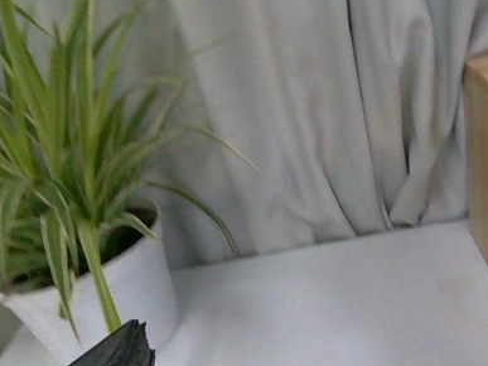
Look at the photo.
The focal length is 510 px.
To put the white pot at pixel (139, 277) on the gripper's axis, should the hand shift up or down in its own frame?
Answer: Move down.
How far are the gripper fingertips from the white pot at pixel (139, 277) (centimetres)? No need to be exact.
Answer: I estimate 42 centimetres.
